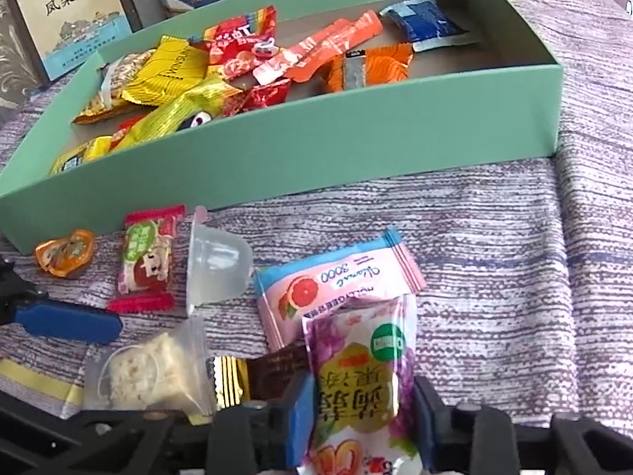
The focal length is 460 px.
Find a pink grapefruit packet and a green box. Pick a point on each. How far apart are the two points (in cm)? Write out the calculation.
Pink grapefruit packet: at (379, 268), depth: about 19.8 cm
Green box: at (498, 114), depth: about 20.8 cm
Offset in the image plane: about 9.7 cm
Depth offset = 20.8 - 19.8 = 1.0 cm
Straight-line distance = sqrt(offset in the image plane^2 + depth offset^2) = sqrt(9.7^2 + 1.0^2) = 9.8 cm
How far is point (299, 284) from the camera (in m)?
0.20
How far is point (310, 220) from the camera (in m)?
0.23
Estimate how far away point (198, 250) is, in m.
0.20
